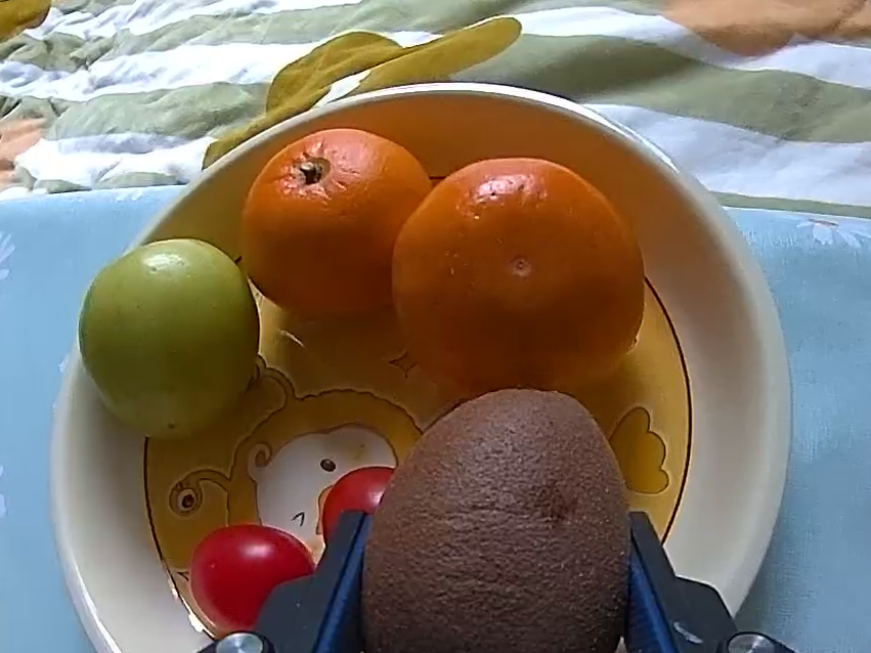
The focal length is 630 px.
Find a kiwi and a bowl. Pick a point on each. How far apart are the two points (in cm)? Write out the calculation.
Kiwi: at (495, 560), depth ≈ 9.2 cm
Bowl: at (694, 412), depth ≈ 15.4 cm
Offset in the image plane ≈ 5.4 cm
Depth offset = 15.4 - 9.2 = 6.2 cm
Distance = √(offset in the image plane² + depth offset²) = √(5.4² + 6.2²) = 8.2 cm
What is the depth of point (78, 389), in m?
0.162
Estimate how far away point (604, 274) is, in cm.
13.3
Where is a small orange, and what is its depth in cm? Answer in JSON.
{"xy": [324, 209], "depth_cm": 15.3}
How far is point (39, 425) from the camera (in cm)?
20.0
